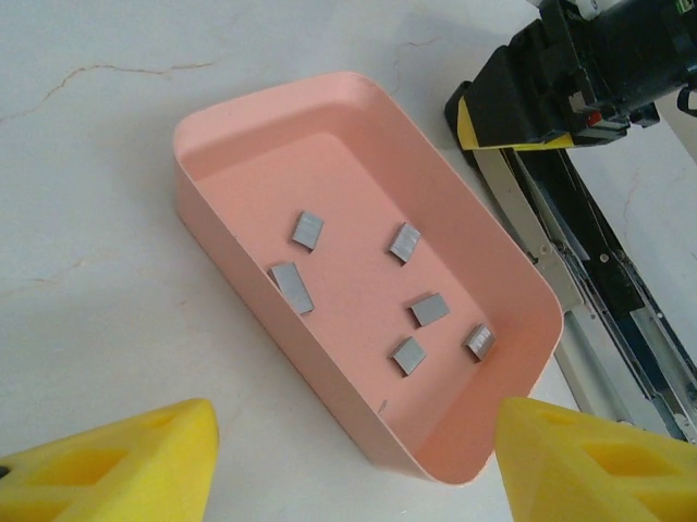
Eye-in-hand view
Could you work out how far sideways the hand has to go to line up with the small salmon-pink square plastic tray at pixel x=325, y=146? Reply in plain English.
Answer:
The left/right gap between the gripper fingers and the small salmon-pink square plastic tray at pixel x=325, y=146 measures 0.017 meters to the left.
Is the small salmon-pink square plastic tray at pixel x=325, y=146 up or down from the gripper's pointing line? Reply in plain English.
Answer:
In the gripper's frame, pointing straight at the small salmon-pink square plastic tray at pixel x=325, y=146 requires the gripper to move up.
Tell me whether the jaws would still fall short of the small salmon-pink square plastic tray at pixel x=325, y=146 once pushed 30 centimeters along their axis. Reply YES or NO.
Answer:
NO
